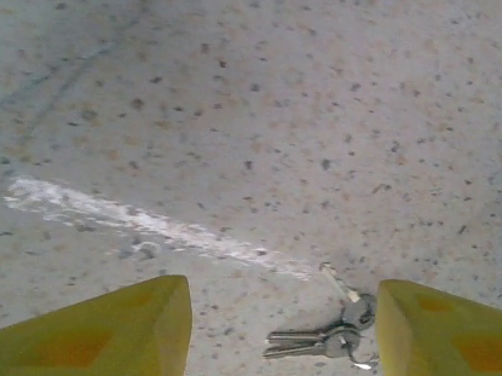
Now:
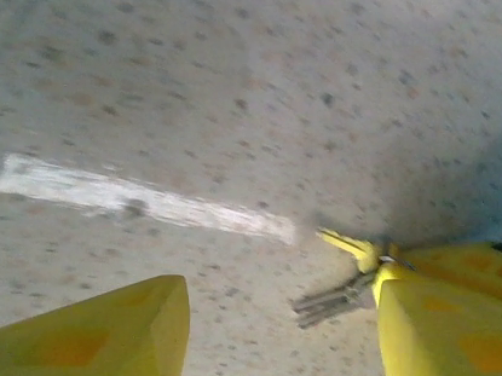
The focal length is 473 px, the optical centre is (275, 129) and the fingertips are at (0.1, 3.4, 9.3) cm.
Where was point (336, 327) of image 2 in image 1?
[322, 369]
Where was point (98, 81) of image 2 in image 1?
[126, 140]
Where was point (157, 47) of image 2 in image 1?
[179, 113]
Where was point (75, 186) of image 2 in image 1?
[97, 230]
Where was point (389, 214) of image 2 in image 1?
[375, 267]
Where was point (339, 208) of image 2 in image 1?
[330, 259]
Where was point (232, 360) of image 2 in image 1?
out of view
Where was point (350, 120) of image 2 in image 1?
[344, 182]
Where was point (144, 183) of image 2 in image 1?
[158, 229]
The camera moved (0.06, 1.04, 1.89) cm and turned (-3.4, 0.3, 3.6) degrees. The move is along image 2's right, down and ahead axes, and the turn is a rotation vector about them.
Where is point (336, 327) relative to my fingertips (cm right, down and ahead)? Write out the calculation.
Match in image 1: (322, 369)
Lens distortion: small
Corrected for the turn = (322, 369) rotated by (3.4, -0.3, -3.6) degrees = (332, 331)
Shift in x = 332 - 336 = -4 px, too small to triangulate
Estimated depth ≈ 18.6 cm
Right of the camera = (x - centre x) · depth / focal length = (336 - 275) · 18.6 / 473 = 2.4 cm
Down from the camera = (y - centre y) · depth / focal length = (327 - 129) · 18.6 / 473 = 7.8 cm
From the fingertips = (right, down, depth) - fingertips = (2.4, 7.8, 18.6) - (0.1, 3.4, 9.3) = (2.3, 4.4, 9.3) cm
Between the fingers? no
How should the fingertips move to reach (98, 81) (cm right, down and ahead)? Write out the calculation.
Match in image 1: (126, 140)
Lens distortion: small
Corrected for the turn = (126, 140) rotated by (3.4, -0.3, -3.6) degrees = (123, 121)
Shift in y = 121 - 81 = 40 px
Pixels from centre = 121 - 129 = -8 px
Depth = (focal length · move down - pixels from centre · move ahead) / shift = (473 · 1.04 - (-8) · 1.89) / 40 = (491.92 - (-15.12)) / 40 = 507.04 / 40 = 12.7 cm
Right of the camera = (x - centre x) · depth / focal length = (98 - 275) · 12.7 / 473 = -4.8 cm
Down from the camera = (y - centre y) · depth / focal length = (81 - 129) · 12.7 / 473 = -1.3 cm
From the fingertips = (right, down, depth) - fingertips = (-4.8, -1.3, 12.7) - (0.1, 3.4, 9.3) = (-4.9, -4.7, 3.4) cm
Between the fingers? no
